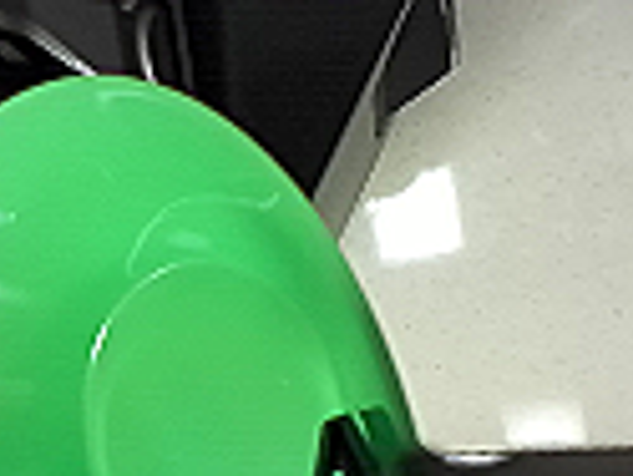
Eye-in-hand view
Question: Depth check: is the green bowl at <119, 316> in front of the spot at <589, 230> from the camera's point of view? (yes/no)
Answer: yes

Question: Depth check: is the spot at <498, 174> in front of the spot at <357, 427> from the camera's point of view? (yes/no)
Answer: no

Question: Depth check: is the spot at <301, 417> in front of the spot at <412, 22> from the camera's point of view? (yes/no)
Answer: yes

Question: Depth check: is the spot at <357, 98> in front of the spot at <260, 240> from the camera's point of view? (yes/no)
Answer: no

